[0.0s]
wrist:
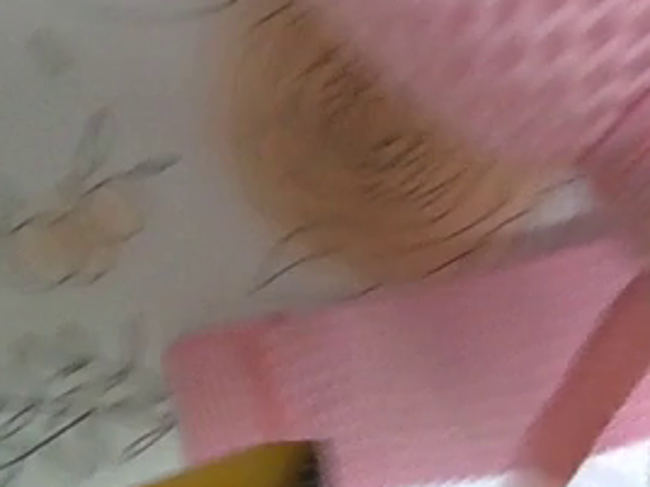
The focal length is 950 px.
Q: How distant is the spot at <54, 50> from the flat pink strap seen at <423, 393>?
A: 65 millimeters.
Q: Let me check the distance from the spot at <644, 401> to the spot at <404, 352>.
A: 32 millimeters.
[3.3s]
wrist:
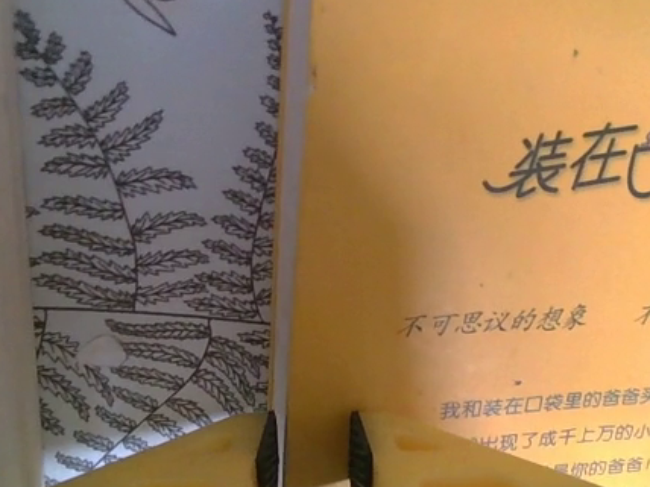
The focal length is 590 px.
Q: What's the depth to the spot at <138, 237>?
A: 89 millimeters.
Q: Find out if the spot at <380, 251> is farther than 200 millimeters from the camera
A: No.
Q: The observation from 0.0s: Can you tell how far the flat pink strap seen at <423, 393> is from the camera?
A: 127 millimeters.
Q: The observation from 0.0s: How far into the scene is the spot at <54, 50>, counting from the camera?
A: 125 millimeters.
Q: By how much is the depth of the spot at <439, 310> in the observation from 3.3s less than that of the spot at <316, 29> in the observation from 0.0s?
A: 33 millimeters.
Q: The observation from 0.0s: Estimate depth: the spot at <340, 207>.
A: 124 millimeters.
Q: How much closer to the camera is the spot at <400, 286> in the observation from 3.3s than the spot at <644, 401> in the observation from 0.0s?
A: 37 millimeters.
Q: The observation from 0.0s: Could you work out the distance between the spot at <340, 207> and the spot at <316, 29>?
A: 23 millimeters.
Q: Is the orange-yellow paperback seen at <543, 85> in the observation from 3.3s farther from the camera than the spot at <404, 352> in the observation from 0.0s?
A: No.
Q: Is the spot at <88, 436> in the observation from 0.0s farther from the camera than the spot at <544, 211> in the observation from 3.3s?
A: Yes.
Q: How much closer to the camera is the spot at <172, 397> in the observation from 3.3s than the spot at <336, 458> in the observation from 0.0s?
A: 30 millimeters.
